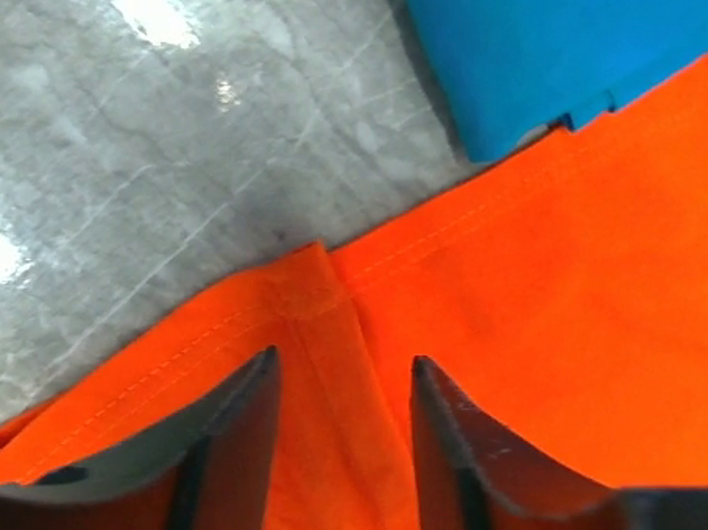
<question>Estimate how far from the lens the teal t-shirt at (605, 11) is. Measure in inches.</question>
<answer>6.7 inches</answer>
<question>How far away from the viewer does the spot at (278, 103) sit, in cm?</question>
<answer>17.7 centimetres</answer>
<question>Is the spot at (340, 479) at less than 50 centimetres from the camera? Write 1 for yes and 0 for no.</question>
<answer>1</answer>
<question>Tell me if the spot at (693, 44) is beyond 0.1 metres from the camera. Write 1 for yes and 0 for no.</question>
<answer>1</answer>
